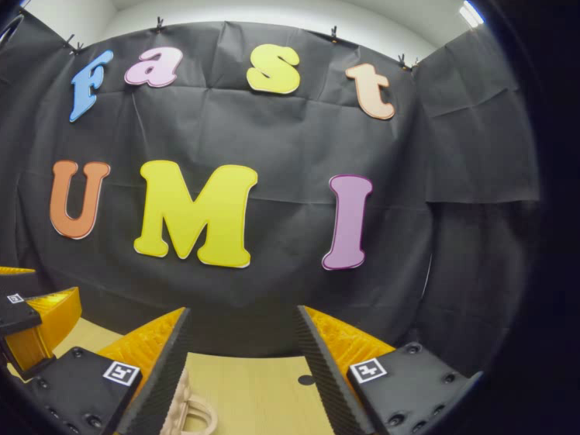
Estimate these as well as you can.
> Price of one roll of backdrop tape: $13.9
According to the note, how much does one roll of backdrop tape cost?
One roll of backdrop tape costs $13.9.
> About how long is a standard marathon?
About 42.2 kilometres
> camera distance: the surface at [233, 48] less than the table at [258, 399]?
no
> If I'm looking through this camera, how far away is the surface at [162, 131]? Reply in plain English.
I'd estimate 27.9 in.
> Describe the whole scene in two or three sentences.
A gripper with black and yellow-orange fingers carrying small square markers reaches over a light wooden surface. Behind it hangs a black cloth with large colourful letters on it. A beige object with a loop sits near the bottom, partly hidden by one of the fingers.
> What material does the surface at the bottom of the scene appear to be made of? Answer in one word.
Wood
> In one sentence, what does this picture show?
It shows a gripper's fingers above a light wooden surface, in front of a black backdrop decorated with colourful letters.
